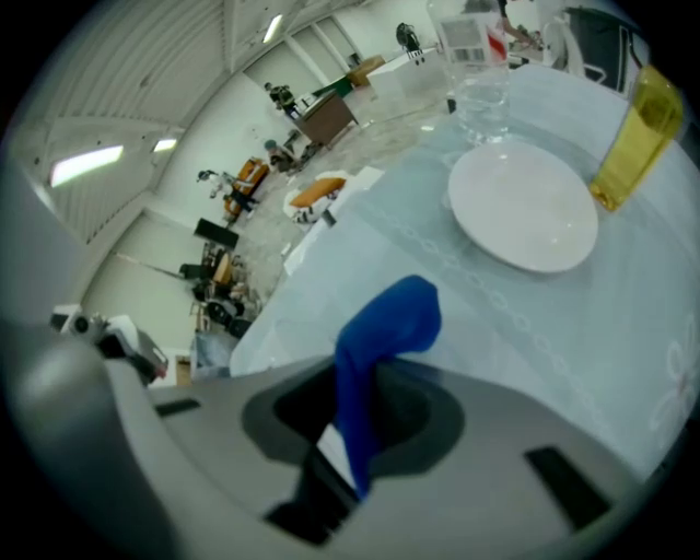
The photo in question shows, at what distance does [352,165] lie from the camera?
6.596 ft

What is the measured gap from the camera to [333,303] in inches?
7.74

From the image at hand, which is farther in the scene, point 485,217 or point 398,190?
point 398,190

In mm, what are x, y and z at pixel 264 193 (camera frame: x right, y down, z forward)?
(-2270, -2034, 3504)

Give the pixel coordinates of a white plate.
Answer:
[524, 208]

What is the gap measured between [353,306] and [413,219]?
4.67 inches

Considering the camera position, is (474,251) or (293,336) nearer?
(474,251)

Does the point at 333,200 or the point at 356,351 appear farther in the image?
the point at 333,200

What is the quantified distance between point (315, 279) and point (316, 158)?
334.5cm

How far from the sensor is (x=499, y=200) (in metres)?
0.112

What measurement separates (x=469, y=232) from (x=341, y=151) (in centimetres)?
294.4

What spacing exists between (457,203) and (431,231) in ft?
0.123

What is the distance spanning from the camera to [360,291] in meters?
0.182

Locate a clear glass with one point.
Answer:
(480, 92)

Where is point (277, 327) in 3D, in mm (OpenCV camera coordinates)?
(-125, 84, 240)

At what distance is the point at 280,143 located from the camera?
153.01 inches

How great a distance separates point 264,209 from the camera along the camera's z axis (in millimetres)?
3126

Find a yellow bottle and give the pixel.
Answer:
[630,138]

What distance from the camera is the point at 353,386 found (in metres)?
0.084

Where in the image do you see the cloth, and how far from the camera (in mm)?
(384, 339), 89 mm

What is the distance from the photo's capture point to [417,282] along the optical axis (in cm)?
10.1
